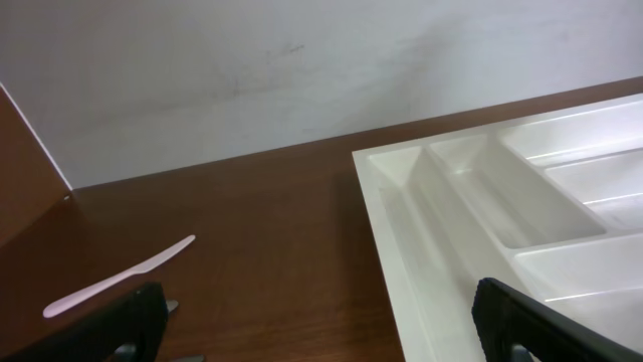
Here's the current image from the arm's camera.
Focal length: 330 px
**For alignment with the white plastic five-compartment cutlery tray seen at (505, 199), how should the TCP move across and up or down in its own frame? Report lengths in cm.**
20.5 centimetres right; 10.6 centimetres down

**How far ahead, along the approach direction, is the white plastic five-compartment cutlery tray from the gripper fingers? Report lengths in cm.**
24.8 centimetres

